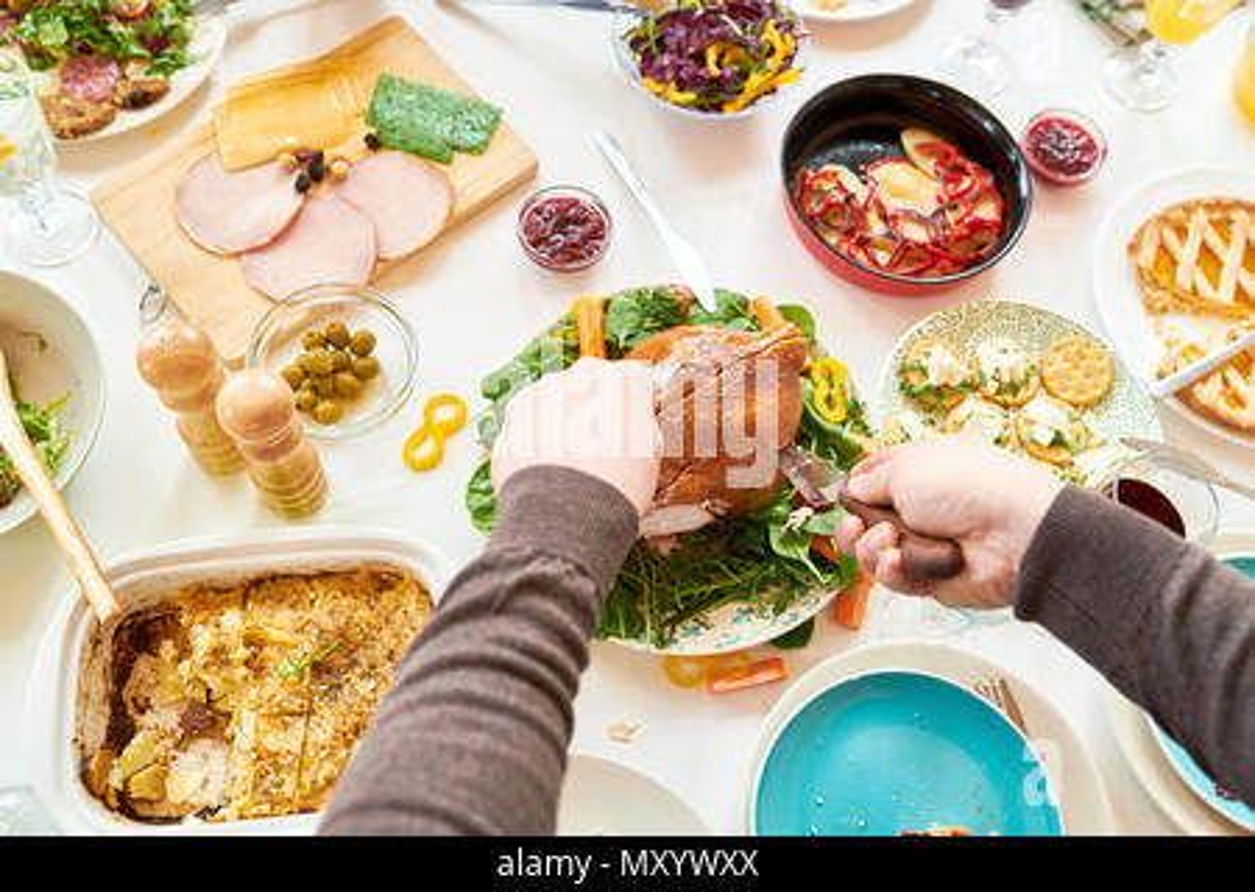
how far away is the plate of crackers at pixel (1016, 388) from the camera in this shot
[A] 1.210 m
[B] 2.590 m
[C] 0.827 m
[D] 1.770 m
[A] 1.210 m
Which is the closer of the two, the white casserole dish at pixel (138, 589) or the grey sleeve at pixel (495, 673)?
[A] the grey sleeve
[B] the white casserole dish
[A] the grey sleeve
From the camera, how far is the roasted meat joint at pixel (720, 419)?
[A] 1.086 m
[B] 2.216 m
[A] 1.086 m
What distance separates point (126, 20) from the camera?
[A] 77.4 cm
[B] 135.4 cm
[B] 135.4 cm
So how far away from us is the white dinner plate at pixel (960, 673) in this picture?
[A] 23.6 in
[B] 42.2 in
[B] 42.2 in
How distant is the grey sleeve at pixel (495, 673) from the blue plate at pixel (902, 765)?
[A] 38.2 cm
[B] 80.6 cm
[A] 38.2 cm
